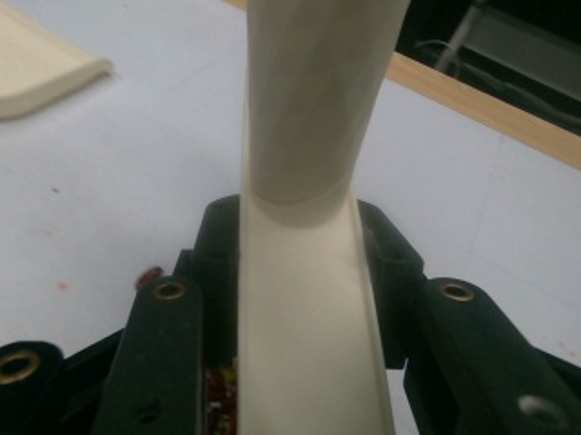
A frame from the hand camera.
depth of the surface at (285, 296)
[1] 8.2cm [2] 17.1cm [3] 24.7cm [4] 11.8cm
[1] 8.2cm
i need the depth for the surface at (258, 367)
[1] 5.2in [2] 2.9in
[2] 2.9in
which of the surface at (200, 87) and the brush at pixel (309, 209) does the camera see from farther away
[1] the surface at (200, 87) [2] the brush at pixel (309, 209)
[1] the surface at (200, 87)
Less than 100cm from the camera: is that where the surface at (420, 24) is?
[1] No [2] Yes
[1] No
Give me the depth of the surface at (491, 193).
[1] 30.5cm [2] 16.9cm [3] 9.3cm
[1] 30.5cm
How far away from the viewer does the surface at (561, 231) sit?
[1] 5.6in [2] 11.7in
[2] 11.7in
